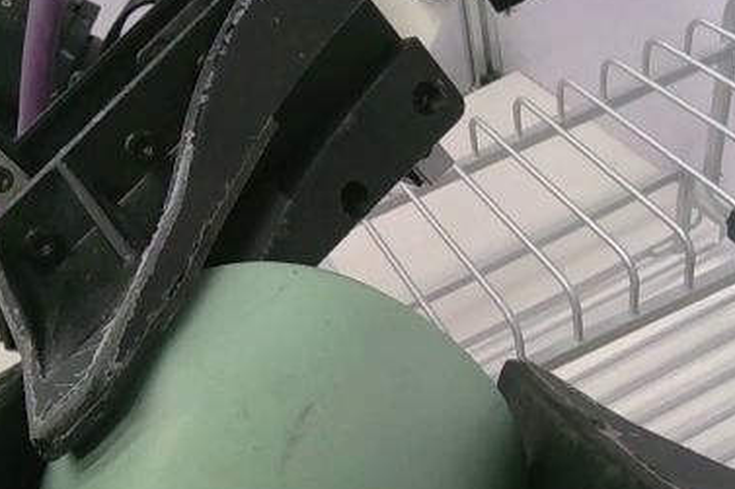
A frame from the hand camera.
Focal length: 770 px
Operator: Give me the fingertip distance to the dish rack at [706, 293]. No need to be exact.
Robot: 29 centimetres
